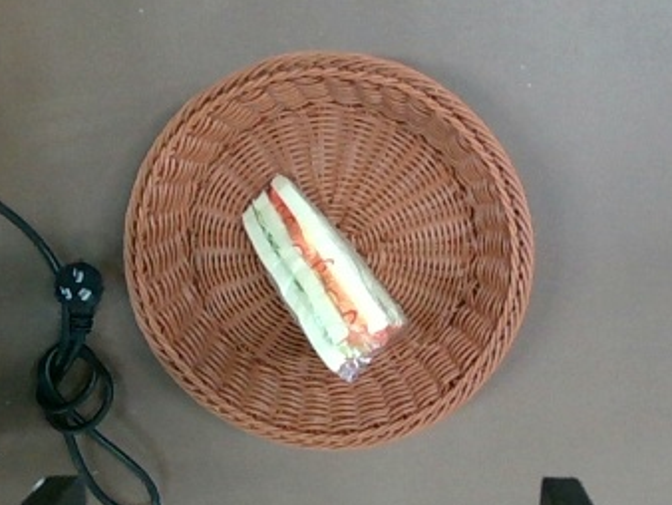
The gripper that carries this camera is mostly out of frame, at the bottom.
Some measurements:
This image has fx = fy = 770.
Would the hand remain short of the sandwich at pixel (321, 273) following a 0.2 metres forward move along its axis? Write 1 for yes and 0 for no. 1
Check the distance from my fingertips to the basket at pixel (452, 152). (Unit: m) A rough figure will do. 0.42 metres
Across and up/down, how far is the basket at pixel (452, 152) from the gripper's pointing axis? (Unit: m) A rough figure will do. 0.07 metres to the right, then 0.05 metres up
